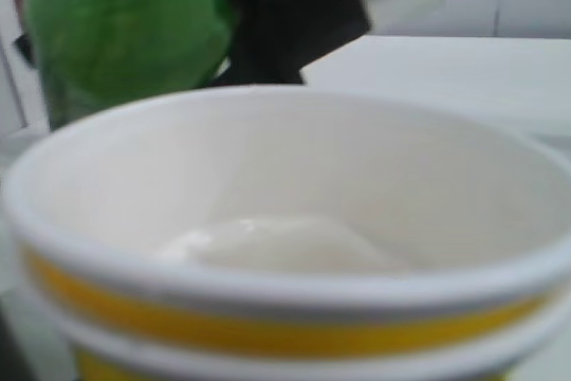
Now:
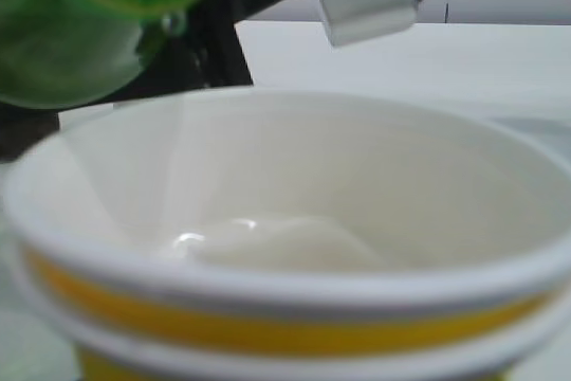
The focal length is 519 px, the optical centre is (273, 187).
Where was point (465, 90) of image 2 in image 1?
[509, 106]
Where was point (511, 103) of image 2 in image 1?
[554, 120]
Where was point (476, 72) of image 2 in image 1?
[521, 89]
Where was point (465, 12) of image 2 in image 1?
[513, 27]
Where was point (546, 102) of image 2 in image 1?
out of view
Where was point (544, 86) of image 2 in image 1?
out of view
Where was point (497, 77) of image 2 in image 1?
[542, 94]
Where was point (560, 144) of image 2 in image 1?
out of view
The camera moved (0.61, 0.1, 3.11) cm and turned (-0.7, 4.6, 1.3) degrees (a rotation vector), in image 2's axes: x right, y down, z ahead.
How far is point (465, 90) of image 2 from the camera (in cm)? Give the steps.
In image 1: (509, 106)
Lens distortion: small
Corrected for the turn = (509, 106) rotated by (0.7, -4.6, -1.3) degrees = (459, 97)
Shift in y = 97 - 90 = 7 px, too small to triangulate
Estimated depth ≈ 41.1 cm
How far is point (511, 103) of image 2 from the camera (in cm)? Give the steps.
In image 1: (554, 120)
Lens distortion: small
Corrected for the turn = (554, 120) rotated by (0.7, -4.6, -1.3) degrees = (501, 111)
Shift in x = 501 - 511 = -10 px
Pixels from centre = 501 - 273 = 228 px
Depth = (focal length * move right - pixels from centre * move ahead) / shift = (519 * 0.61 - 228 * 3.11) / (-10) = (316.59 - 709.08) / (-10) = -392.49 / (-10) = 39.2 cm
